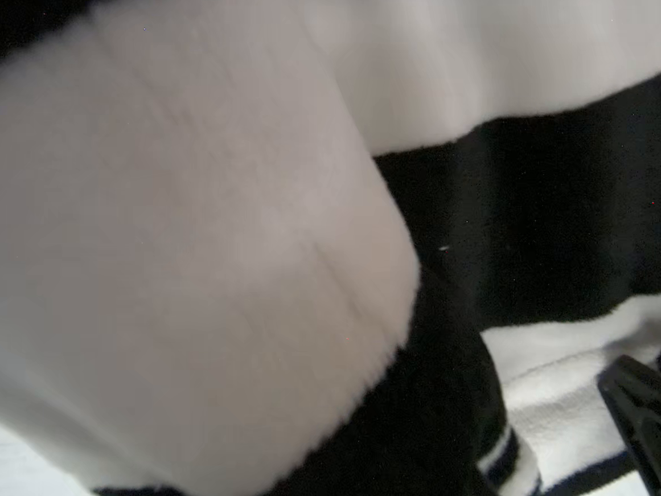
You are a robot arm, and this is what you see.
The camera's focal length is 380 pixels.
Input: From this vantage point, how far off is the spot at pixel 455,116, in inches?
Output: 3.9
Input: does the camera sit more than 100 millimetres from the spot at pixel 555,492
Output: yes
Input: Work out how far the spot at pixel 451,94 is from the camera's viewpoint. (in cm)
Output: 9.6
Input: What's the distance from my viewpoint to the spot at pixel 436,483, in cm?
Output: 7.1
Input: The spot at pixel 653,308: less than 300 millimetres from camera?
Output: yes
